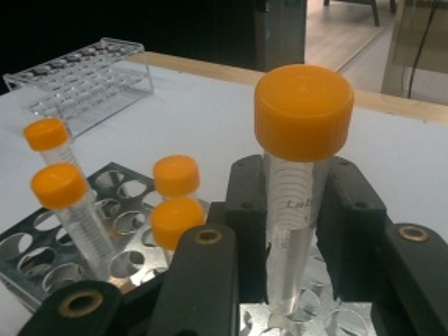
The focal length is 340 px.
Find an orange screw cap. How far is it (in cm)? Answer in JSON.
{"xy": [44, 133], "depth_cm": 19.1}
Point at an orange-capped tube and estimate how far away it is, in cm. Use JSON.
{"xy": [178, 214], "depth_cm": 13.1}
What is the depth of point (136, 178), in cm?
23.9
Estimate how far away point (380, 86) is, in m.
2.134
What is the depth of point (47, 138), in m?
0.192
